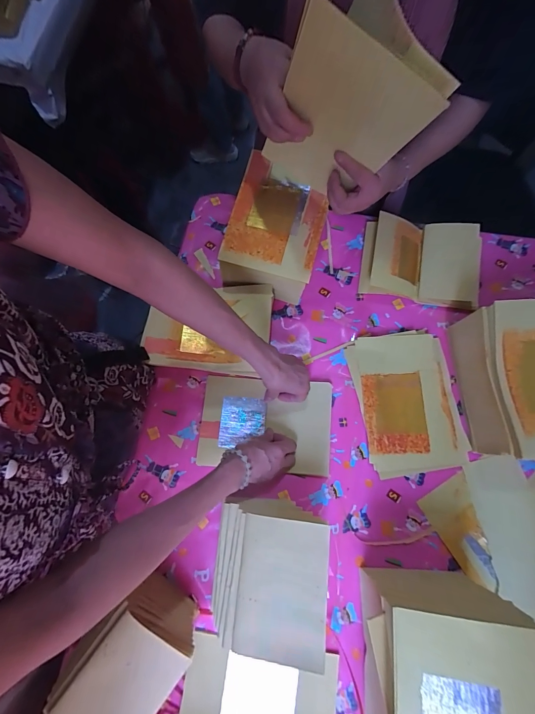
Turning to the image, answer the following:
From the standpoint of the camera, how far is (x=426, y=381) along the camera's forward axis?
58.2cm

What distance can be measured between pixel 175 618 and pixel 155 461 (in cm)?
23.0

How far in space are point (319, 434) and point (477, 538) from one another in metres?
0.30

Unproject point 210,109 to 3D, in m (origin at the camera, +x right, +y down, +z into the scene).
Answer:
(-0.254, -1.094, 1.393)

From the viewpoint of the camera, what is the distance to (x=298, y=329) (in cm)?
61.7

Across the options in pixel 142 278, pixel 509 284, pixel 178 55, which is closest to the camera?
pixel 142 278

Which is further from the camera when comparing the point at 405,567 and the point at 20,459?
the point at 405,567

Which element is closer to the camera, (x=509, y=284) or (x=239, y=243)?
(x=239, y=243)

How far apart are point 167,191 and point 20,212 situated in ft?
5.97

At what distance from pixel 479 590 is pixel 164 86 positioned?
1.96m

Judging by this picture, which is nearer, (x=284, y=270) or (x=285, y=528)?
(x=285, y=528)

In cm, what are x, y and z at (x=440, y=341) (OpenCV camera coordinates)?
(33.0, -3.0, 60.1)

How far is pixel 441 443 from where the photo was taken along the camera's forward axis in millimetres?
557

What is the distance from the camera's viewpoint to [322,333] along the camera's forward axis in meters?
0.61

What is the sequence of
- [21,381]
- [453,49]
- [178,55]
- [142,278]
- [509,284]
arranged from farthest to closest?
[178,55] → [509,284] → [453,49] → [142,278] → [21,381]

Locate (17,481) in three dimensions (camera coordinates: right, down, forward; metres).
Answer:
(-0.185, 0.092, 0.234)

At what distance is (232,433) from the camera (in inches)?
22.47

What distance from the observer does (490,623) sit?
35.2 centimetres

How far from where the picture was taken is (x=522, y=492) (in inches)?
21.18

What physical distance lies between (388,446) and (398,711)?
0.32 meters

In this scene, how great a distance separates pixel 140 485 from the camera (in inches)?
21.65

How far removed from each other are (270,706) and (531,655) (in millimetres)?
376

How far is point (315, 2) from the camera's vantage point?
0.925 ft
